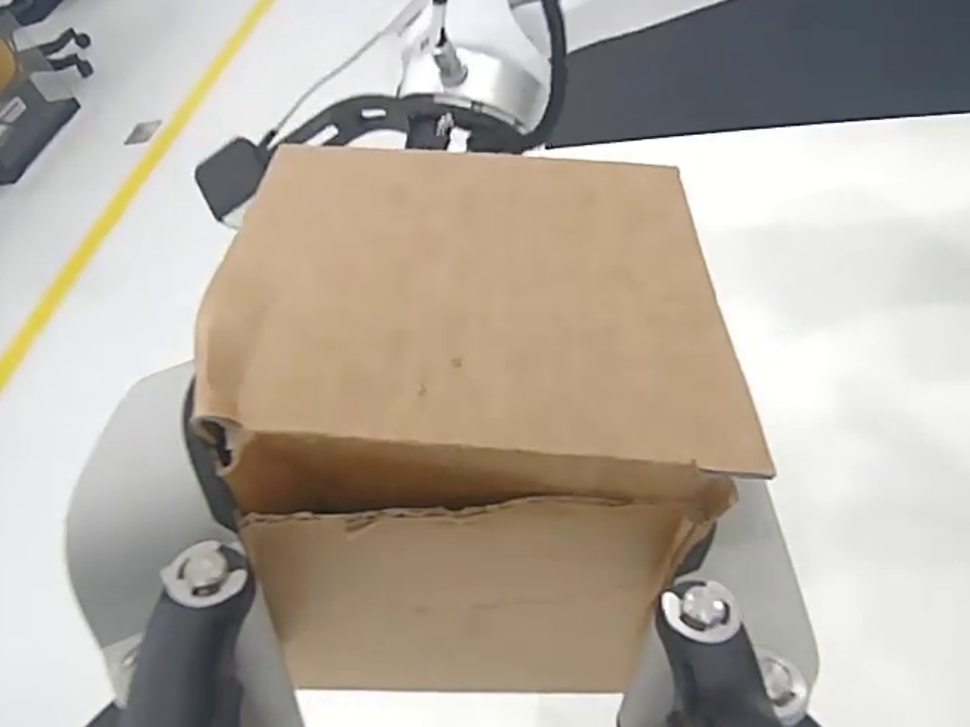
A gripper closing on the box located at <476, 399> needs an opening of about eight centimetres.
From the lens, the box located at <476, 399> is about ten centimetres away.
